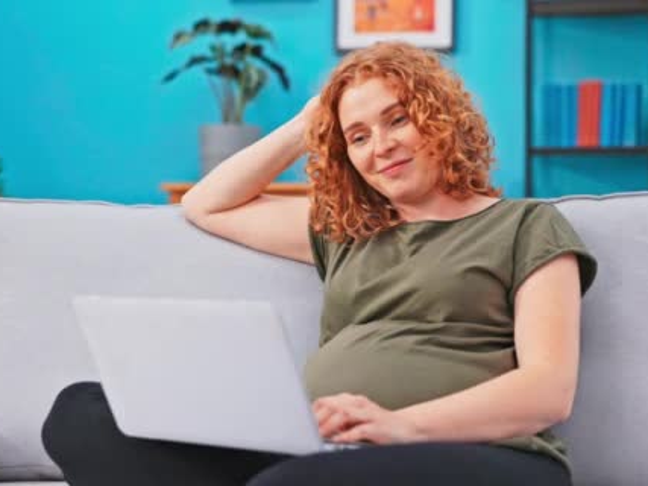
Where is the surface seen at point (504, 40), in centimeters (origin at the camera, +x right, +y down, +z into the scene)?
(68, -77, 381)

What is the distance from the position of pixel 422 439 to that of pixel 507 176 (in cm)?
281

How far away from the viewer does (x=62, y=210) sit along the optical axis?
1.67 meters

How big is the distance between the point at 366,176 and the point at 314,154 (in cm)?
12

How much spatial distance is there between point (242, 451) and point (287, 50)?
9.53ft

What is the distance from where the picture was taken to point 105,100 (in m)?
4.04

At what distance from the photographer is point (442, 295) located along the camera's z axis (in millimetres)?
1333

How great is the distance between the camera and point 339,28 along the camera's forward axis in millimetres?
3869

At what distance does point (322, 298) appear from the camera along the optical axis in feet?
5.11

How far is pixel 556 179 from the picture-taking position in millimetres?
3787

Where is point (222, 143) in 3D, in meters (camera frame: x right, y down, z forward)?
(-0.36, -0.36, 3.62)

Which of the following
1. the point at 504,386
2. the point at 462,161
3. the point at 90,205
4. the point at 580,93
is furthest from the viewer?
the point at 580,93

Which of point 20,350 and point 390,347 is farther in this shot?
point 20,350

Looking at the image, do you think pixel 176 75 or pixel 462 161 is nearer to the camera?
pixel 462 161

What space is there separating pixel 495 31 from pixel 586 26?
0.34 m

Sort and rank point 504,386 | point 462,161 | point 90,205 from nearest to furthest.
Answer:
point 504,386
point 462,161
point 90,205

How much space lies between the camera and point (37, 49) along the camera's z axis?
406cm

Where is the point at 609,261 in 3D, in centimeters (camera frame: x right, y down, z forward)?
(41, 3, 145)

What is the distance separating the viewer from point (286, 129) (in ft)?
5.36

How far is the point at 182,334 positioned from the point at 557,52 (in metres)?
3.06

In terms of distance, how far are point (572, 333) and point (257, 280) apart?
1.73 ft

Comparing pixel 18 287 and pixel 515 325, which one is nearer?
pixel 515 325

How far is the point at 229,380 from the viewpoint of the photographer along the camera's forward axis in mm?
1000
